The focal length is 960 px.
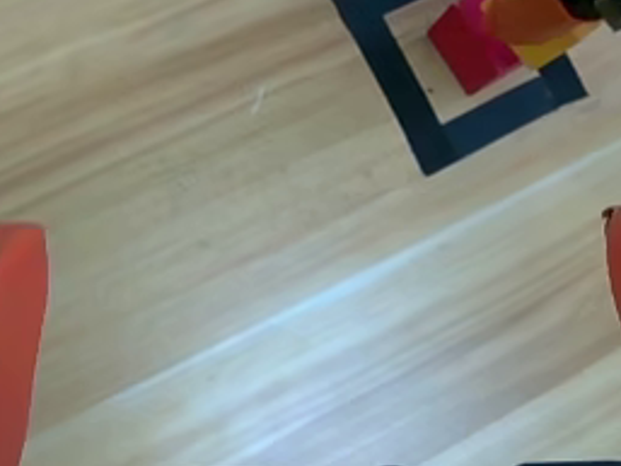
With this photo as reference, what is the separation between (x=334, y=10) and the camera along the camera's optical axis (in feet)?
1.555

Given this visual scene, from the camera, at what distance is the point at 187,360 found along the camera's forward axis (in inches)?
17.01

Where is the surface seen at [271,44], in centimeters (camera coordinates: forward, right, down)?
(46.4, -1.9, -9.3)

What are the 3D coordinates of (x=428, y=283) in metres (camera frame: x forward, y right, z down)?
(0.462, 0.056, 0.024)

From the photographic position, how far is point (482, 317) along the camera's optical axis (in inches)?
18.29

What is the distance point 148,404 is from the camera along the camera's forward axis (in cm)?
42.6

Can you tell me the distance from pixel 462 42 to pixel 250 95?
0.105 m

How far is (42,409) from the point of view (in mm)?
416

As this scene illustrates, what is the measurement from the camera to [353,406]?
445 mm

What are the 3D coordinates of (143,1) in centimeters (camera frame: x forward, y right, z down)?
(45.4, -8.1, -11.3)

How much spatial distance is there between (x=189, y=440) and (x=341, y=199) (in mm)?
133

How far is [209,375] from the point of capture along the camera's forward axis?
433 millimetres

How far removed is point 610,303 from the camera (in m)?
0.480

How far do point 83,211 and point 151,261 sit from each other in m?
0.039

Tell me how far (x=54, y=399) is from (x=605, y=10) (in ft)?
0.912

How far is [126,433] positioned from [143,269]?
2.90 inches

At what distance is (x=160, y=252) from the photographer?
0.437 m

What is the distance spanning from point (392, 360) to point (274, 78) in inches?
5.79
